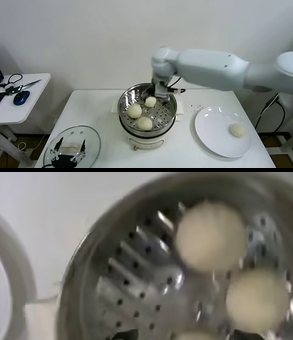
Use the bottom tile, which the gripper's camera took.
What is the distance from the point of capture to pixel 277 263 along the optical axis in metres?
0.300

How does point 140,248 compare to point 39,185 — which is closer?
point 140,248

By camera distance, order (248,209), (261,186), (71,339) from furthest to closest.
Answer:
(248,209)
(71,339)
(261,186)

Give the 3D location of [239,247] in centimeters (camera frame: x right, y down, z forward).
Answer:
(9.8, -0.9, 25.7)

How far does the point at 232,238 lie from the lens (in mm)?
251

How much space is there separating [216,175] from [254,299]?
0.449ft

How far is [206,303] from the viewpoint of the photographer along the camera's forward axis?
0.301 metres

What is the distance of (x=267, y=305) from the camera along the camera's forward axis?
257 mm

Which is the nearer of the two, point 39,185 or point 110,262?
point 110,262

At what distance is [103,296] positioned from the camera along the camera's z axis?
0.980 ft

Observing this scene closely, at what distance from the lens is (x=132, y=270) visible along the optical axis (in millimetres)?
295

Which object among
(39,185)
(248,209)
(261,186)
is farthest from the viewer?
(39,185)

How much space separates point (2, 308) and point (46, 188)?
20.2 cm

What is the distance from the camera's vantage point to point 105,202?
0.418 m

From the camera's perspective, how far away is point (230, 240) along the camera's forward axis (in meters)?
0.250

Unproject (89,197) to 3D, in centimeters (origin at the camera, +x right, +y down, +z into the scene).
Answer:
(-8.9, -9.1, 41.6)

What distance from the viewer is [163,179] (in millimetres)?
212

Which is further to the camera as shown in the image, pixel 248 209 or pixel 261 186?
pixel 248 209

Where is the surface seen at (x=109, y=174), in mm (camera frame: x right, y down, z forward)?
(-56, -127, 412)

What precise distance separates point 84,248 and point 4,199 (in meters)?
0.268

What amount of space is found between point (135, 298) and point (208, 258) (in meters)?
0.102

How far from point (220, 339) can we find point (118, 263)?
0.156 meters

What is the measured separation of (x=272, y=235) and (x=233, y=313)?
0.108 metres
